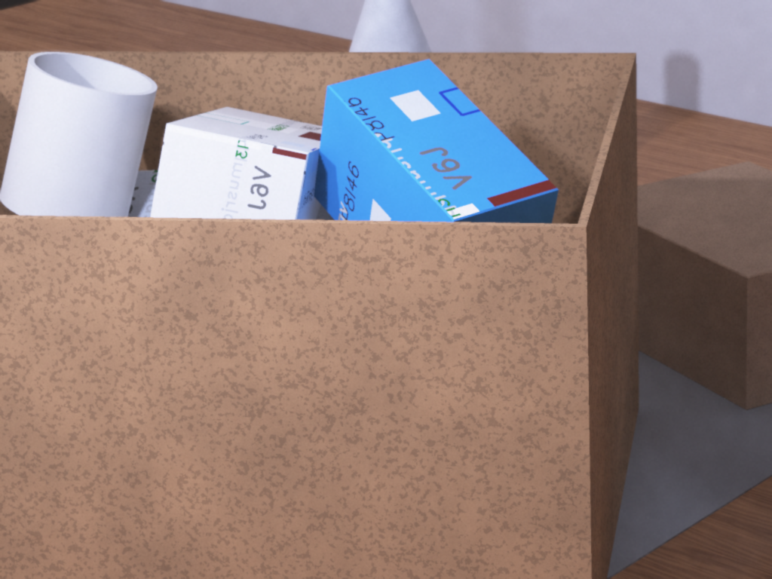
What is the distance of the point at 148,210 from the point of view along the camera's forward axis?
1351 millimetres

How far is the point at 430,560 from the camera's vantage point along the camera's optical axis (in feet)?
3.809

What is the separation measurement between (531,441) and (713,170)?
0.504 metres

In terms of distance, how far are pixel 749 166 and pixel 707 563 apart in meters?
0.415

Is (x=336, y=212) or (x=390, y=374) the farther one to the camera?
(x=336, y=212)

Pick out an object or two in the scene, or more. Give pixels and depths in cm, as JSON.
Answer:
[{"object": "mug", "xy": [77, 137], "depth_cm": 128.4}]

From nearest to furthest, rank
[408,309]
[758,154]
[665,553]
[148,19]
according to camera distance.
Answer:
[408,309] < [665,553] < [758,154] < [148,19]

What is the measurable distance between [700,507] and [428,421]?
23.9 centimetres

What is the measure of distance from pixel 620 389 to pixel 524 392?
7.51 inches

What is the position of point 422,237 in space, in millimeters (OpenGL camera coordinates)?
(17, 24, -1102)

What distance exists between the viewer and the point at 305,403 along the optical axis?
3.748 feet

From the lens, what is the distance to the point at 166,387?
1152 mm

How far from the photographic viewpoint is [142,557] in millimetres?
1188

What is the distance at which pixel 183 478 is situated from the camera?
1.168 metres

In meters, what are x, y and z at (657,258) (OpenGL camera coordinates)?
(0.168, 0.019, -1.480)

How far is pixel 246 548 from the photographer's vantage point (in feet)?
3.859

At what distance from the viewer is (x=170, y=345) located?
1144mm

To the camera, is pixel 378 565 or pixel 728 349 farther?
pixel 728 349
